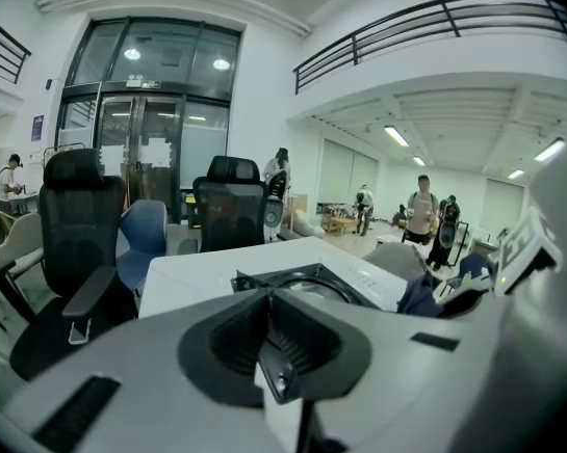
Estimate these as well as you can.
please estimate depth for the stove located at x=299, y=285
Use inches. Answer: 11.1
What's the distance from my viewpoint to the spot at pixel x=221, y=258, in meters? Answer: 0.490
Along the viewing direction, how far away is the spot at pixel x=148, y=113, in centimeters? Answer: 176.9
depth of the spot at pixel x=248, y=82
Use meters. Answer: 2.334
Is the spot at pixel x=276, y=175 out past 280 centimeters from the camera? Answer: Nope.
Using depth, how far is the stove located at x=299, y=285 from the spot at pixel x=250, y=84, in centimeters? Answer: 365.5
